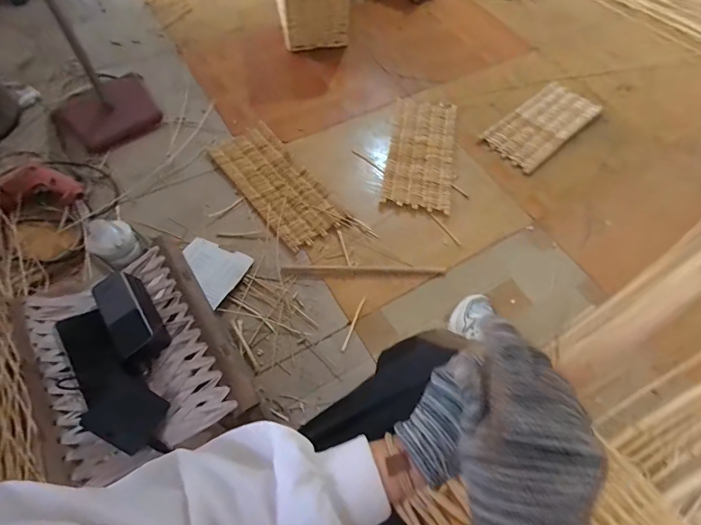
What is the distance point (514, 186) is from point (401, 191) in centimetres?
34.8

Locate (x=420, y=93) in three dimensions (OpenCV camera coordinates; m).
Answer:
(0.248, -0.604, 1.423)

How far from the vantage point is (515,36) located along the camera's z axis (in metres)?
1.83

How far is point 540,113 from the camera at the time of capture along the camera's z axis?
4.614ft

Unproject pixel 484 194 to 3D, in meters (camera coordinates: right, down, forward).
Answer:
(0.402, -0.205, 1.194)

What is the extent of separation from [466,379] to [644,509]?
190 mm

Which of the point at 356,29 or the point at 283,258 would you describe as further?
the point at 356,29

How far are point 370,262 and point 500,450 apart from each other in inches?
33.88

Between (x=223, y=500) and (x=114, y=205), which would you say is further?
(x=114, y=205)

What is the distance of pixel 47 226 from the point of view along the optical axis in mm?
1079

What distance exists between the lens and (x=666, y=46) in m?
1.80

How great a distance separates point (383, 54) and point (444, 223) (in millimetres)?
965

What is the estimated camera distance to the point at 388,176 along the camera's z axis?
1197 mm

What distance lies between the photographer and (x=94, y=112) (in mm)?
1237

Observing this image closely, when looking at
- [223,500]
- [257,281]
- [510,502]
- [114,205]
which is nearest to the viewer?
[510,502]

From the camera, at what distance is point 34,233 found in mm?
1060

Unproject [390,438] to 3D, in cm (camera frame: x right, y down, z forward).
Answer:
(3.3, 14.8, 33.4)

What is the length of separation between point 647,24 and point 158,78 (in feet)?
6.95

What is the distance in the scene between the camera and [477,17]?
1.83m

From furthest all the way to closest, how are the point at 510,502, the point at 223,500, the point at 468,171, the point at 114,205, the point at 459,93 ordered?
the point at 459,93
the point at 468,171
the point at 114,205
the point at 223,500
the point at 510,502

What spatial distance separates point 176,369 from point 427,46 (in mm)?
1755

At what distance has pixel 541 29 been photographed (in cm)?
183.3

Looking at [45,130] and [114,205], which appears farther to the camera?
[45,130]
